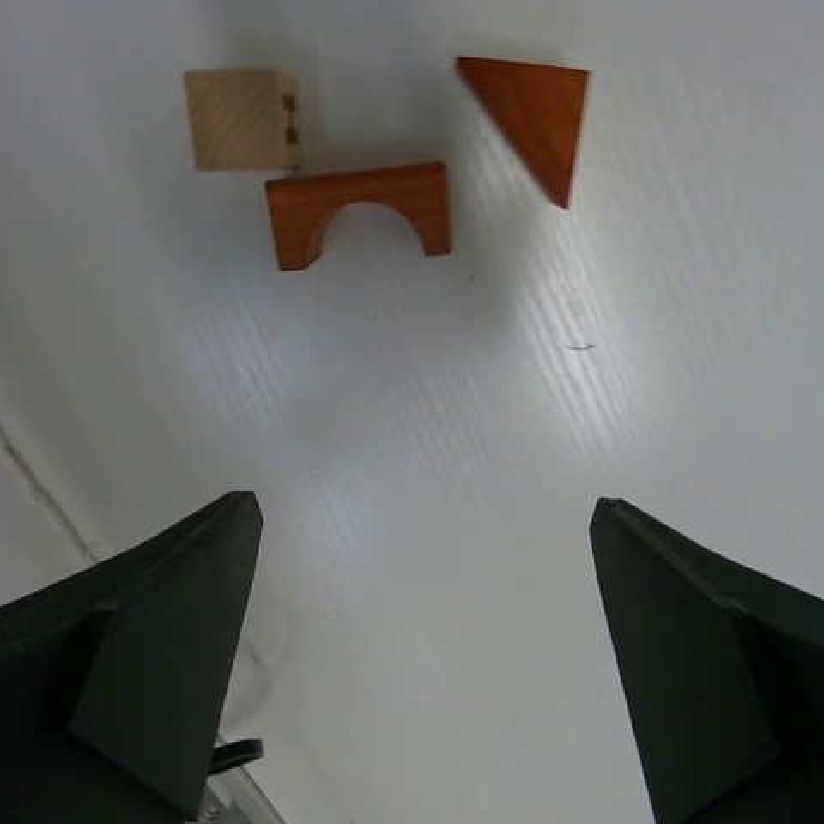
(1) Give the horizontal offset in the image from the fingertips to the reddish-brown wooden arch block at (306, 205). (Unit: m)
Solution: 0.037 metres to the left
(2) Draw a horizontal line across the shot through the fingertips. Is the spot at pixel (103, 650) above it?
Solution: no
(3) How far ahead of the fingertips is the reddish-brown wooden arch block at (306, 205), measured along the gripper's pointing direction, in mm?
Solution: approximately 116 millimetres
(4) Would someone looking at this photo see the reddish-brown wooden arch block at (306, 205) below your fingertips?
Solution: no
